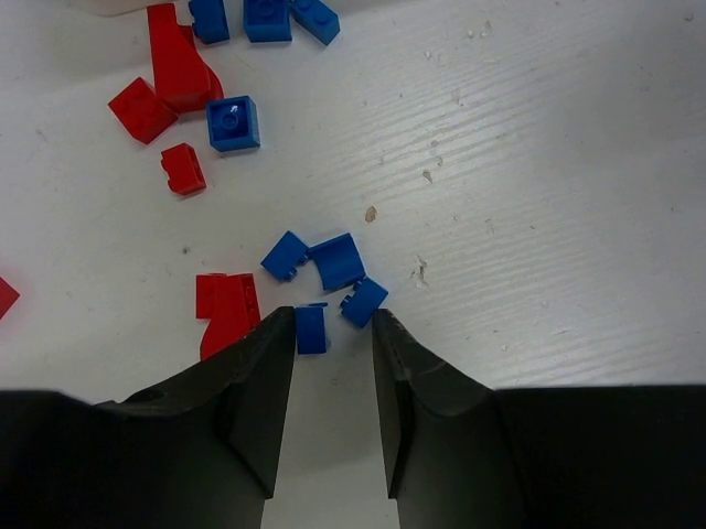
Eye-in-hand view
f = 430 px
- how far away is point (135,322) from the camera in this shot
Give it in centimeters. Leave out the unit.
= 16.2
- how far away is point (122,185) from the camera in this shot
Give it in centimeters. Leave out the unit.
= 16.2
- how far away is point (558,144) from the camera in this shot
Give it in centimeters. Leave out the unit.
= 15.1
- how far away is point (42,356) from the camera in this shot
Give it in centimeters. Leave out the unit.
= 16.5
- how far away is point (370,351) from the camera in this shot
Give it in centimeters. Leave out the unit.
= 15.7
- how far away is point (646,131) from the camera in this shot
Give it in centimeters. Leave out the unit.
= 14.9
